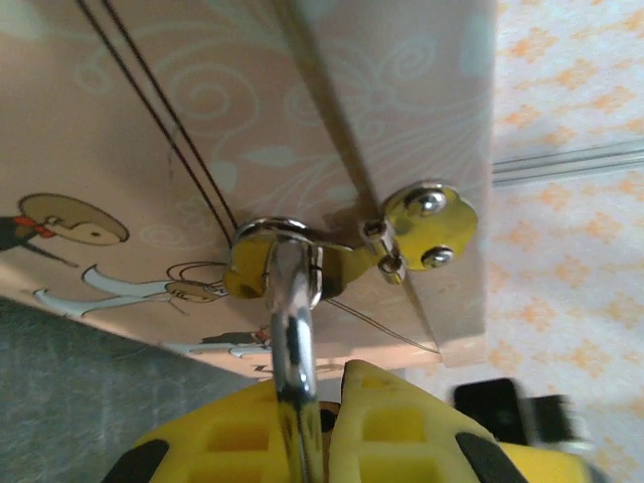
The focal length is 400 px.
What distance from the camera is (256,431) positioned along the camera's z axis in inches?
2.82

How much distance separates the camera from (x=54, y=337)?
107 millimetres

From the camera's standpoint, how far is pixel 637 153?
67.6 cm

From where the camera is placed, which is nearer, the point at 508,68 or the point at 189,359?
the point at 189,359

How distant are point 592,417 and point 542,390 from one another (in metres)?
0.070

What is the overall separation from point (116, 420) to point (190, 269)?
0.254ft

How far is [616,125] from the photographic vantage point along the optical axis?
25.37 inches

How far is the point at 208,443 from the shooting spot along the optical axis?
62 mm

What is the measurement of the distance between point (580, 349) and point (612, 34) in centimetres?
45.6

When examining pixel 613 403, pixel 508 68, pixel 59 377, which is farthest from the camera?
pixel 613 403

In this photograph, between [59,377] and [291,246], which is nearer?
[291,246]

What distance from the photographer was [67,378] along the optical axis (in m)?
0.109

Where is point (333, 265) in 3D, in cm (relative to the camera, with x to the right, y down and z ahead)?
(0.3, 0.4, 7.1)

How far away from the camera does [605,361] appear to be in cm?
61.1

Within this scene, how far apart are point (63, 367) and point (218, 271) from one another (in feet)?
0.214

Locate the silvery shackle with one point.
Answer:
(289, 302)

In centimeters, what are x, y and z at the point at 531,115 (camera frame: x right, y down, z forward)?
(34.6, -20.5, 63.2)

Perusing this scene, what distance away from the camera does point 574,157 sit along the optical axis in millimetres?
707
